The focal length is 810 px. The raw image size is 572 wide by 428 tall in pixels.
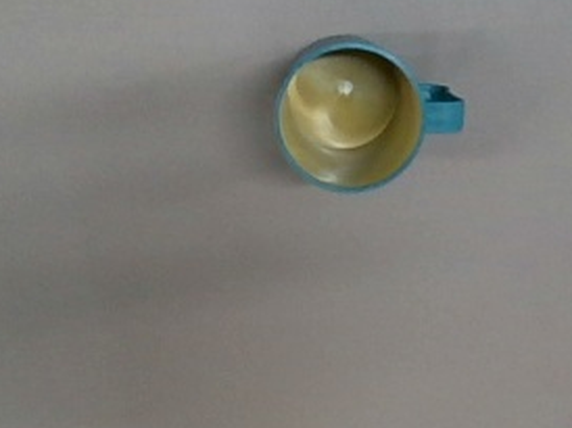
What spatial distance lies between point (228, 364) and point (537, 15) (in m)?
0.319

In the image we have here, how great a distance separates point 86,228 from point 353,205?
7.25 inches

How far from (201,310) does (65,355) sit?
108mm

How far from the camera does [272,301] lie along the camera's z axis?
0.574m

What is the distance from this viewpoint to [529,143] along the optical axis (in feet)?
1.750

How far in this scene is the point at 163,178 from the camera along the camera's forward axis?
55.1 cm

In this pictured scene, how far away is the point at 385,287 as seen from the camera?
0.567m

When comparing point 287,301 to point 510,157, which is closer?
point 510,157

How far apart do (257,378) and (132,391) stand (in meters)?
0.094

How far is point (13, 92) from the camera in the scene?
0.538 meters

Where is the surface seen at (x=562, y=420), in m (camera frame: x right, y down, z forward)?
(0.210, 0.157, 0.594)

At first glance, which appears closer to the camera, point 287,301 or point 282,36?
point 282,36

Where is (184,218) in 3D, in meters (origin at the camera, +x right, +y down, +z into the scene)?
(-0.069, 0.003, 0.558)

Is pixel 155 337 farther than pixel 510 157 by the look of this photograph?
Yes

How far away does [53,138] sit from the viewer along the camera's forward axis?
1.790 ft

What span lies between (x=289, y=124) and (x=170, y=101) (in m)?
0.082

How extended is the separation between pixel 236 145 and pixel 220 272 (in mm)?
91

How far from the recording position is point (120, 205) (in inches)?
21.95

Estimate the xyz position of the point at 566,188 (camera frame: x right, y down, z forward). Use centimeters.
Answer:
(19.0, -1.7, 54.1)

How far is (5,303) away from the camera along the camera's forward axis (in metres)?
0.582

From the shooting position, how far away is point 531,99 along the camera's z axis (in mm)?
525
